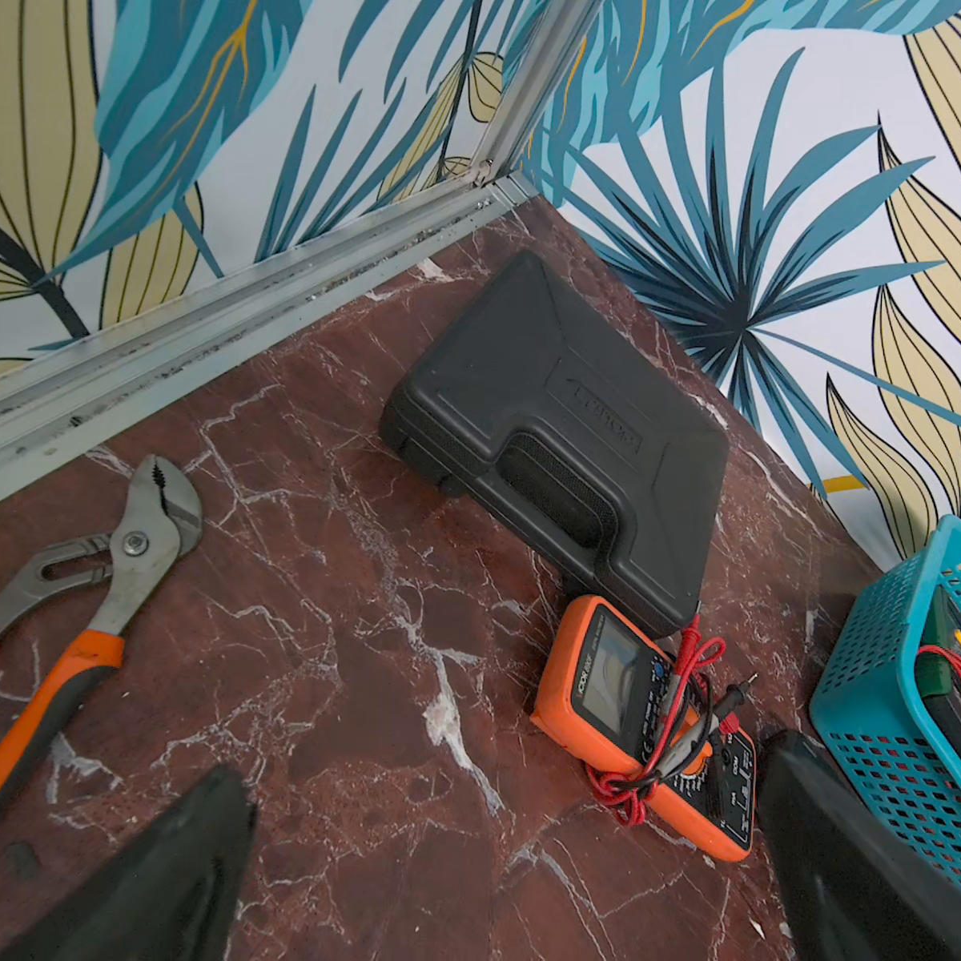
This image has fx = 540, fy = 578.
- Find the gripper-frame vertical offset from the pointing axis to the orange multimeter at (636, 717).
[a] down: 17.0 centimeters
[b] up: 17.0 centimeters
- a
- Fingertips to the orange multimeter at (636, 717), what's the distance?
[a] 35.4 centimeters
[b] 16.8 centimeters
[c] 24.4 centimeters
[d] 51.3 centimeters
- c
